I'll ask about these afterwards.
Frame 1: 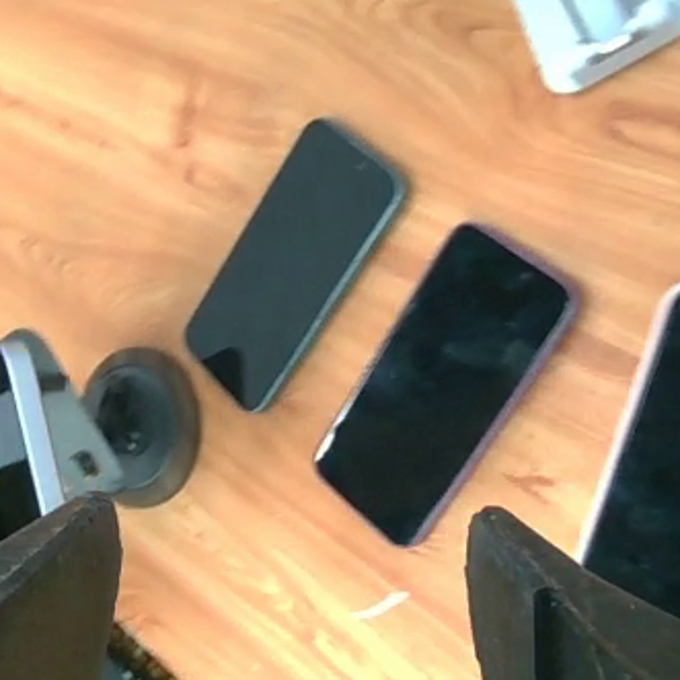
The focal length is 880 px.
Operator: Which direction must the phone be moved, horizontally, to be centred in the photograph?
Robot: Left
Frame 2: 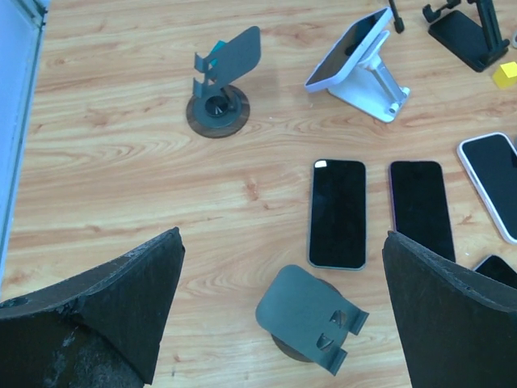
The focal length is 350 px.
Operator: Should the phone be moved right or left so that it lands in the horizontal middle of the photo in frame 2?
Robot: Left
